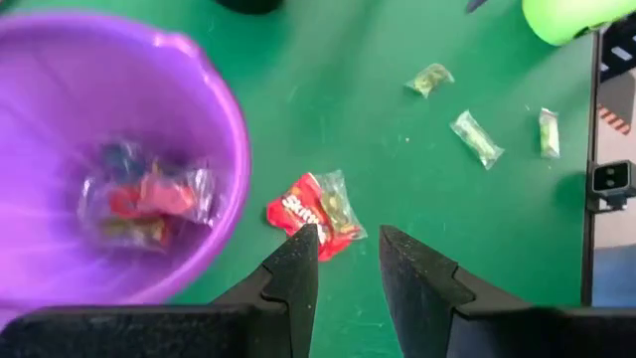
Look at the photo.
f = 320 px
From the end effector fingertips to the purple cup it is 20 cm.
